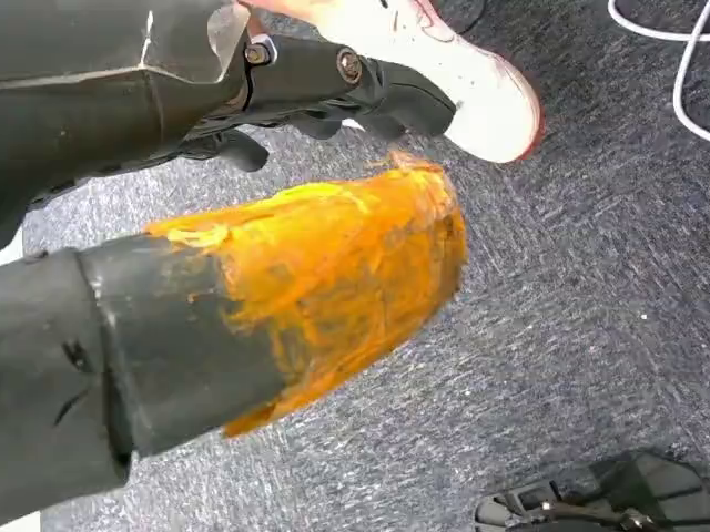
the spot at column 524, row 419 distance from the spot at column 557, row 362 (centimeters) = 7.7
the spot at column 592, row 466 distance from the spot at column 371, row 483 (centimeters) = 28.8
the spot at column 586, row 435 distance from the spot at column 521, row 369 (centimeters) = 9.4
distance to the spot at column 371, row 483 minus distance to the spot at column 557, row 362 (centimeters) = 10.8
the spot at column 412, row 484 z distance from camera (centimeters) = 62.9
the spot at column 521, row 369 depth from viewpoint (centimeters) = 57.5
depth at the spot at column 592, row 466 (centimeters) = 51.5
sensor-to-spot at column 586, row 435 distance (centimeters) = 52.8
